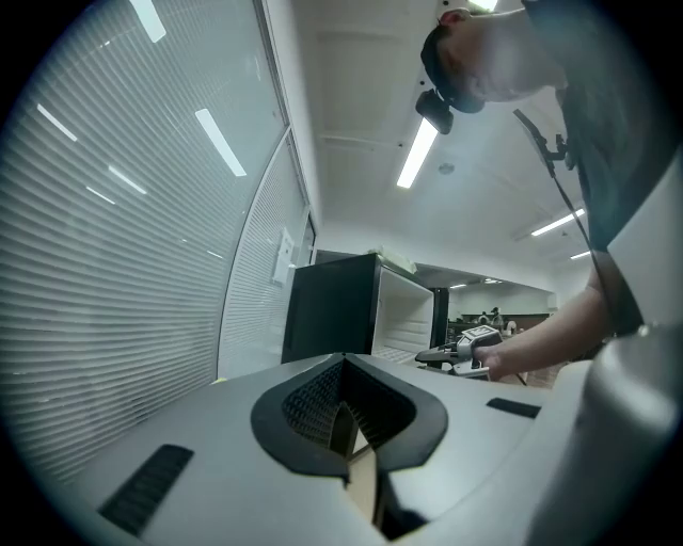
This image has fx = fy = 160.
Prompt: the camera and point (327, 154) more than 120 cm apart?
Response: yep

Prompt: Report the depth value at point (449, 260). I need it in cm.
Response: That's 304.9 cm.

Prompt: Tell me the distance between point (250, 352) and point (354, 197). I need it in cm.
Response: Estimated: 329.0 cm.

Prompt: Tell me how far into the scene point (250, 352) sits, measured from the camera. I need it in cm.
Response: It's roughly 96.3 cm from the lens.

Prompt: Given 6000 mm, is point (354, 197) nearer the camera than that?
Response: yep

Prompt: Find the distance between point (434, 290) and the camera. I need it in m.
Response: 0.571 m, roughly.

